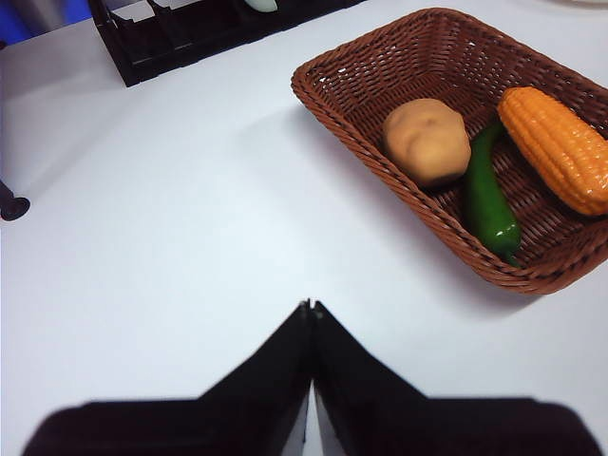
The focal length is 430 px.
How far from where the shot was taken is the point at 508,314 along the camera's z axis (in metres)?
0.309

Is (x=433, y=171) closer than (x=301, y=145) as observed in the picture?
Yes

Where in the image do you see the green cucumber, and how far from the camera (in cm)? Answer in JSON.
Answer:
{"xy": [486, 197], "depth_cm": 32.0}

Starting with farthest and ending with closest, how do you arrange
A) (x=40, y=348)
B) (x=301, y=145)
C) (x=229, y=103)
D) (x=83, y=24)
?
(x=83, y=24) → (x=229, y=103) → (x=301, y=145) → (x=40, y=348)

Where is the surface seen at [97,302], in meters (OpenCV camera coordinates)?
(-0.173, 0.060, 0.352)

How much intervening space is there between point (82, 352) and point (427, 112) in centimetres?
32.2

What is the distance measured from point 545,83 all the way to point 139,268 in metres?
0.382

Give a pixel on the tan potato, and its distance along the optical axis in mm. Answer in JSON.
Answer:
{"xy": [427, 142], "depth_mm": 321}

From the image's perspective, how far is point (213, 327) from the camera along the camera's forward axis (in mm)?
328

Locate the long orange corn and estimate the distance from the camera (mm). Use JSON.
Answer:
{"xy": [558, 144], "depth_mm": 325}

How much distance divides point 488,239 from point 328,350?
0.236m

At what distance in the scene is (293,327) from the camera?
10.9cm

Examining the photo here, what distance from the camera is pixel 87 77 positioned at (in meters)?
0.556

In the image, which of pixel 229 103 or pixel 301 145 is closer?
pixel 301 145

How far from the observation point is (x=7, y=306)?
0.359 m

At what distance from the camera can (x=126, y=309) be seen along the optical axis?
0.345 meters

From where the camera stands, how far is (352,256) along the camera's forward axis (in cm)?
35.1

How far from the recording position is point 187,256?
1.211 feet

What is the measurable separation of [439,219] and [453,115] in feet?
0.320

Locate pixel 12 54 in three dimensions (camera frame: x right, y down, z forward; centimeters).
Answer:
(-42.8, -25.0, 61.8)
